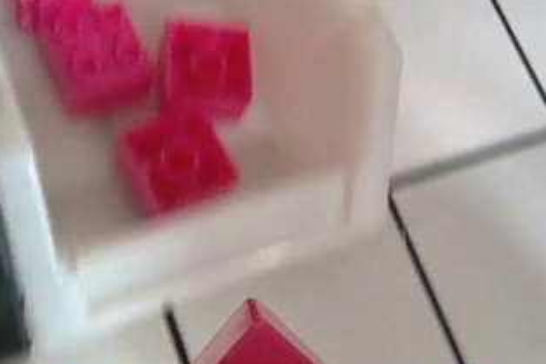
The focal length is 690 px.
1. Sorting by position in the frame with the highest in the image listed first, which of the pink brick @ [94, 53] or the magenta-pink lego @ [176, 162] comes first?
the pink brick
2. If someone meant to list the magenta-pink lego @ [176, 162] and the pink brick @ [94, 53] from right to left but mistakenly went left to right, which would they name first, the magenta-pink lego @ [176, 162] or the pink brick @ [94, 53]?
the pink brick
